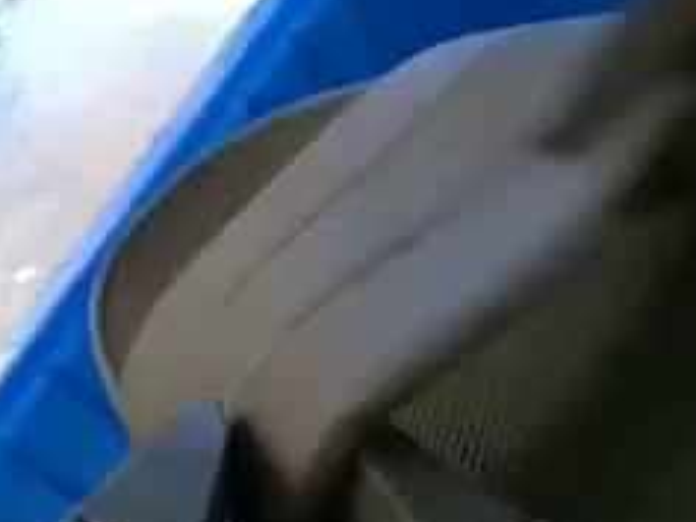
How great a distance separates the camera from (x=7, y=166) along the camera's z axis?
7.780 ft

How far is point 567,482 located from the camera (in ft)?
0.44

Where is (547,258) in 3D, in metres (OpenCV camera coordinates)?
(0.020, 0.000, 0.103)

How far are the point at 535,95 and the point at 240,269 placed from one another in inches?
1.65

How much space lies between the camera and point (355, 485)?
0.292 feet

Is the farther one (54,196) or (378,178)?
(54,196)

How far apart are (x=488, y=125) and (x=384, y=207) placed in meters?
0.02

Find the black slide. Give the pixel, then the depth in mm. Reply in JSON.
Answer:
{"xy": [252, 405], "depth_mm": 107}

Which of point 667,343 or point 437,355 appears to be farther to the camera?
point 667,343

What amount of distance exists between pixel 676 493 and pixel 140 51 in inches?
95.02

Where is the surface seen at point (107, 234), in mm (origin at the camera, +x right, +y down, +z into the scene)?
(-90, -10, 349)

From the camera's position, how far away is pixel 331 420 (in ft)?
0.32

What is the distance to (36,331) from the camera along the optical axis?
339 millimetres

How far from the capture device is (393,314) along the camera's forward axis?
106 mm

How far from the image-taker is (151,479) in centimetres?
8.0

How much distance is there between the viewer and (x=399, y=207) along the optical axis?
0.12 metres

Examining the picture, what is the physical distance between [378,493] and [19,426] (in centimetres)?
28.5

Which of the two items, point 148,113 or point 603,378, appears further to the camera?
point 148,113
